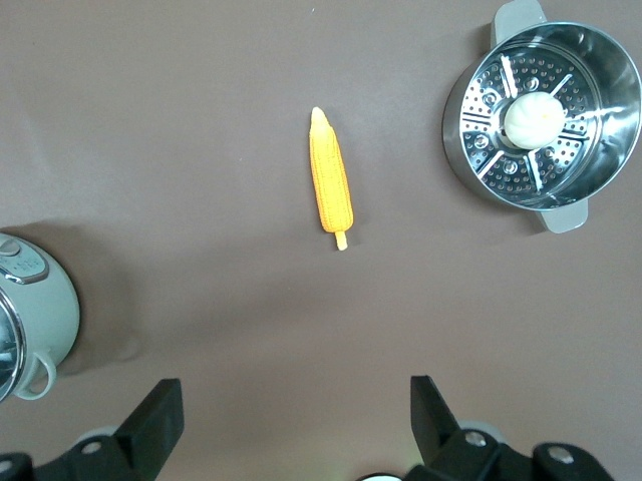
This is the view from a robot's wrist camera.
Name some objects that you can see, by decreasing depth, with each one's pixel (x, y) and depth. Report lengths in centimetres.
yellow corn cob: [335, 210]; 55.9 cm
metal steamer pot: [595, 85]; 55.4 cm
white egg: [534, 120]; 53.4 cm

